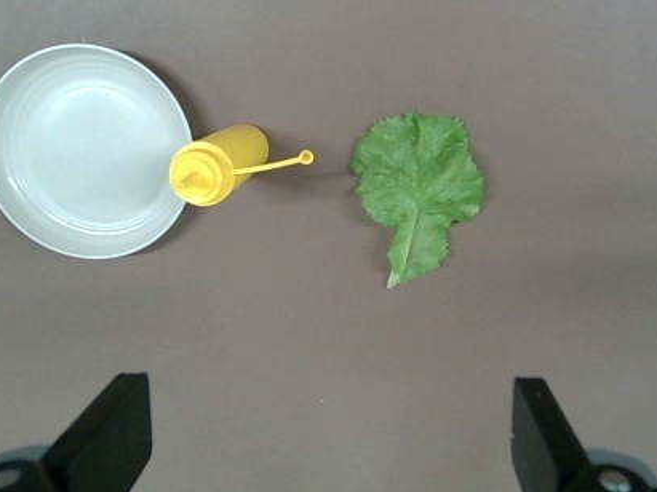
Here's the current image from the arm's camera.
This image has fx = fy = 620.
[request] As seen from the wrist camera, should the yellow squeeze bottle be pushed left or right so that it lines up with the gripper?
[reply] Right
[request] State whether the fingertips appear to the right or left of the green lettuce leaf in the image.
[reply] Left
